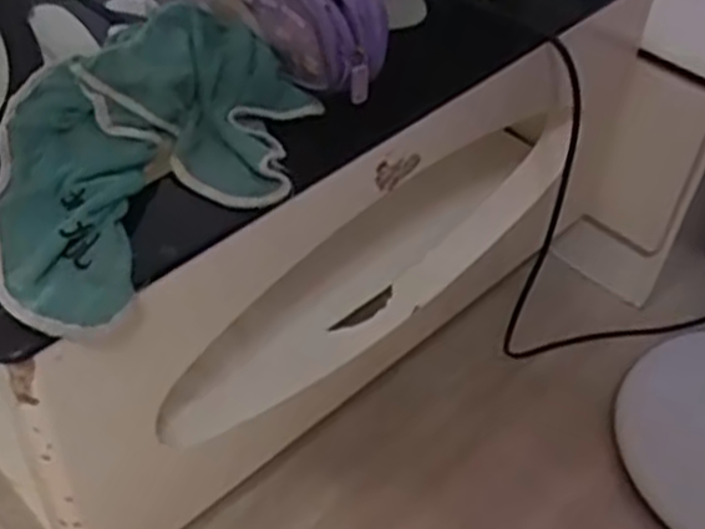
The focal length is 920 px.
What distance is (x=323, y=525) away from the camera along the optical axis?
89.0 centimetres

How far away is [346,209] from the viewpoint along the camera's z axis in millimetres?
709

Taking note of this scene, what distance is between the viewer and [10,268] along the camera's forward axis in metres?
0.54

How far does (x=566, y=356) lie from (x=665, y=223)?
0.18 m

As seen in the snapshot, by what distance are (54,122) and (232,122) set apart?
0.13 meters

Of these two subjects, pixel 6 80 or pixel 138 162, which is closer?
pixel 138 162

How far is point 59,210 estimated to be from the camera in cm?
57.7

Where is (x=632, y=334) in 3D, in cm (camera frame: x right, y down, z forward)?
(31.1, 7.7, 105.1)

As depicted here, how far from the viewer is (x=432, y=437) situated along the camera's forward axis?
0.94 m

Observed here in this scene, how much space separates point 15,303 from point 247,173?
6.72 inches

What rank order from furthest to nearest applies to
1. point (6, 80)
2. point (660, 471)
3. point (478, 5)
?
1. point (660, 471)
2. point (478, 5)
3. point (6, 80)

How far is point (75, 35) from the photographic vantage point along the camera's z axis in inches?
29.09

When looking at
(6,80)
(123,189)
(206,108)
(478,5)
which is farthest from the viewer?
(478,5)

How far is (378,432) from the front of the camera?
93.0cm

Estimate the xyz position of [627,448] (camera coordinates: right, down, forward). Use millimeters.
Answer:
(280, 188, 966)

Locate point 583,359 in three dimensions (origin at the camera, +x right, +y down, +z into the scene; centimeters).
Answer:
(25.0, 10.2, 101.9)

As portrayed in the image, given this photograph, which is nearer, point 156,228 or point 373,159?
point 156,228

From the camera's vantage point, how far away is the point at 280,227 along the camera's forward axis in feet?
2.44

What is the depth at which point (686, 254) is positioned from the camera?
1.08 meters

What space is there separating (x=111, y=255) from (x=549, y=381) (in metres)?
0.58

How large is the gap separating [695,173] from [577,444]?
30.3 centimetres

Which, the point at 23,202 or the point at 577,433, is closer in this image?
the point at 23,202

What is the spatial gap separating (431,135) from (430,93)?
0.342 ft
